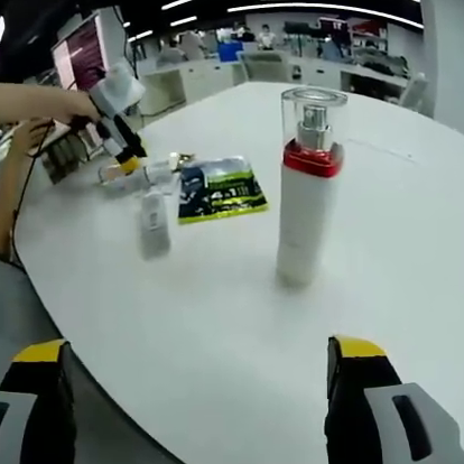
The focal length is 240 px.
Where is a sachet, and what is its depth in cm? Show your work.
Pixel: (222, 189)
Edge pixels: (179, 194), (257, 182)
Apparent size = √((257 - 179)² + (194 - 182)²) = 79 px
Actual size ≈ 11.7 cm
Distance = focal length × actual size / apparent size = 240 × 11.7 / 79 = 35.5 cm
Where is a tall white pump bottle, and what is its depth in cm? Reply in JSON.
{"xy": [306, 193], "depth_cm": 14.4}
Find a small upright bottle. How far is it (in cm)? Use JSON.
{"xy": [155, 224], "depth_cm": 27.3}
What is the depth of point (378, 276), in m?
0.196
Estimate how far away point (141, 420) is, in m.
0.150
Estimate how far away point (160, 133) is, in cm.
58.8
